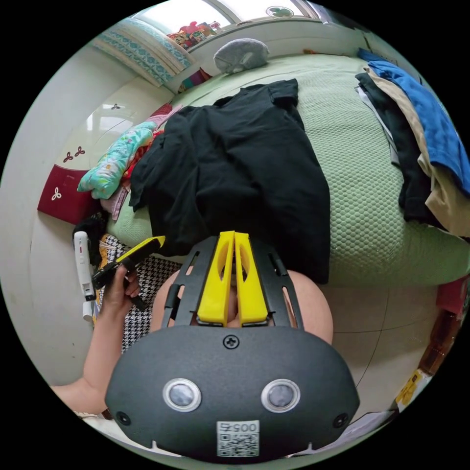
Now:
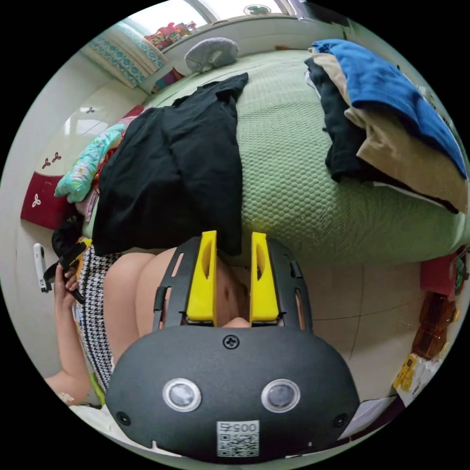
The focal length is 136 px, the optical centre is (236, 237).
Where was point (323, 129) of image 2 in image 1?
[392, 162]
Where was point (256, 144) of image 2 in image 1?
[337, 168]
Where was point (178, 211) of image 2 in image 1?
[252, 230]
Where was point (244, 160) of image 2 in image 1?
[328, 185]
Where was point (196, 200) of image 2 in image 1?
[282, 223]
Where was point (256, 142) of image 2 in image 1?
[336, 165]
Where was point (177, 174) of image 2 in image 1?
[253, 187]
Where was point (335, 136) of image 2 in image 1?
[410, 180]
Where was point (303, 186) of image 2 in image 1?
[382, 221]
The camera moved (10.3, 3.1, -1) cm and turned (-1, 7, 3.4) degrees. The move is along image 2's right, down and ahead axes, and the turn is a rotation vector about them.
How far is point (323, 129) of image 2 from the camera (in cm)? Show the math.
Same point in image 1: (392, 162)
Lens distortion: too large to triangulate
Estimated depth ≈ 14.8 cm
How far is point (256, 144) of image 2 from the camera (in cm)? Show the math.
Same point in image 1: (337, 168)
Lens distortion: too large to triangulate
Estimated depth ≈ 19.8 cm
